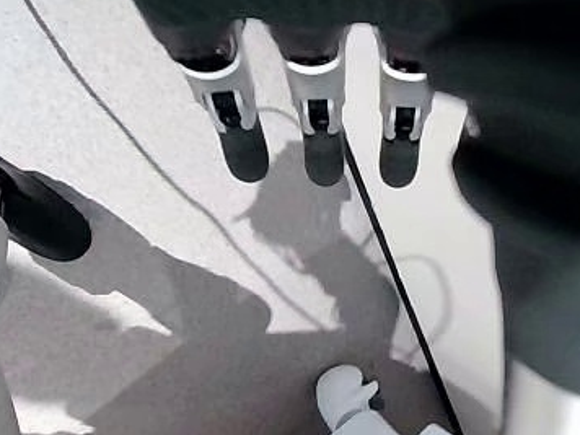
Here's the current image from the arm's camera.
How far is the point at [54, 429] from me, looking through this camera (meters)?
0.700 m

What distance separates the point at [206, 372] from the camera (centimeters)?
76.3 cm

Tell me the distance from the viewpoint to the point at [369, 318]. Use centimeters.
84.5 cm

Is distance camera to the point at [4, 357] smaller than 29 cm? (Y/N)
N

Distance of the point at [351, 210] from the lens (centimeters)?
80.1 cm

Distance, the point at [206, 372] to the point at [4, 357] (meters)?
0.254 m

